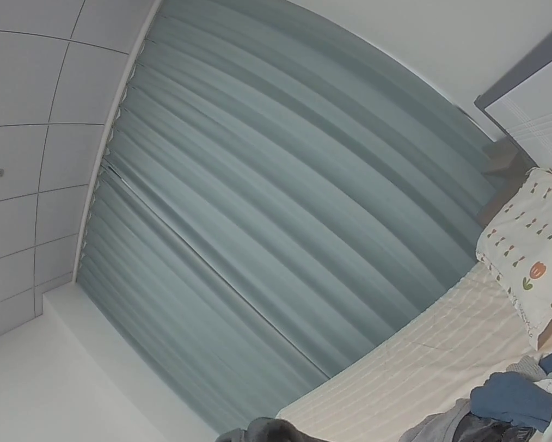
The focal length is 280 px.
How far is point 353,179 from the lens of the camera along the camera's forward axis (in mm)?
1549

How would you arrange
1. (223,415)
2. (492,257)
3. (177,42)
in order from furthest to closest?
1. (223,415)
2. (177,42)
3. (492,257)

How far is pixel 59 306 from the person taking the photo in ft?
8.24

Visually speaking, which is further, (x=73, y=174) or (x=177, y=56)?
(x=73, y=174)

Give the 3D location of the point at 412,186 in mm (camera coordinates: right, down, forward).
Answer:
(712, -195, 1438)

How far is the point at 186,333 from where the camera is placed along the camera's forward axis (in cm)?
226.0

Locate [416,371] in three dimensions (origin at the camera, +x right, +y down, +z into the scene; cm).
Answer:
(50.5, 49.3, 83.8)

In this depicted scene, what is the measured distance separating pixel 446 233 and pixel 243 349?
1632mm

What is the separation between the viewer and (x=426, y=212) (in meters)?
1.43

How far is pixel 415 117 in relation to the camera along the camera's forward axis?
4.550 feet

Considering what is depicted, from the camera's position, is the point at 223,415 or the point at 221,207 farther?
the point at 223,415

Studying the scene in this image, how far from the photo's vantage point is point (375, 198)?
59.87 inches

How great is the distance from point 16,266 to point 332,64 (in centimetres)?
301.0

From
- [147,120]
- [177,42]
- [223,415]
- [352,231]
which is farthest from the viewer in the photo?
[223,415]

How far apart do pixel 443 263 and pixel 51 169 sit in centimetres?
279.7

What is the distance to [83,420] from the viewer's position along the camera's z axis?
1.99m

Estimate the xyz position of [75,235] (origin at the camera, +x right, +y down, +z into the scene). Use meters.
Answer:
(-2.080, 0.072, 2.533)

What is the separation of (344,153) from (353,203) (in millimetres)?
271

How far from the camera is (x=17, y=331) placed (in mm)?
2259

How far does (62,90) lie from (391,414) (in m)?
2.56

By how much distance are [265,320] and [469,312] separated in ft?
4.46

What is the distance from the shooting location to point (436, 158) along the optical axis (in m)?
1.38

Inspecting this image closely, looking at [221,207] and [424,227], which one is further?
[221,207]
